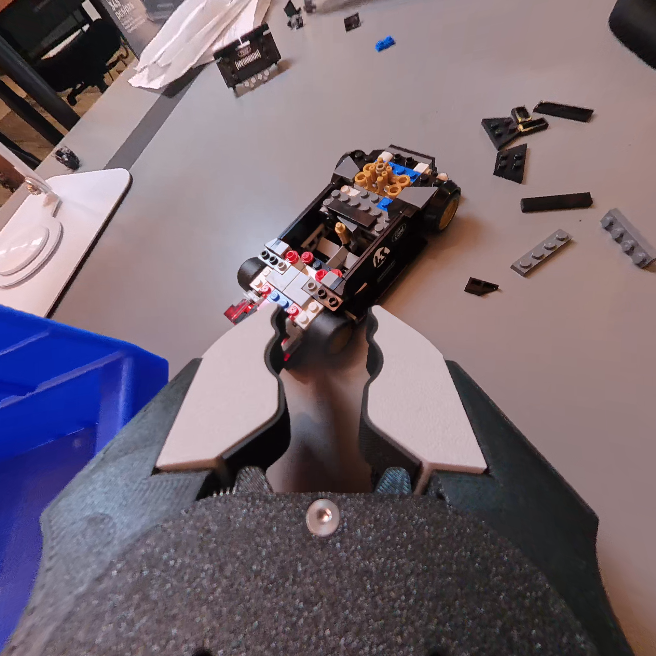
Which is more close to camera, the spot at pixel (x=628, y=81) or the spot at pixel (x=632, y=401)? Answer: The spot at pixel (x=632, y=401).
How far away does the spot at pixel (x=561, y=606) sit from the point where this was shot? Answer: Roughly 1.6 inches.
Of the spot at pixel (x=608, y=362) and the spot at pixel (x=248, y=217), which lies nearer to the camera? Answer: The spot at pixel (x=608, y=362).
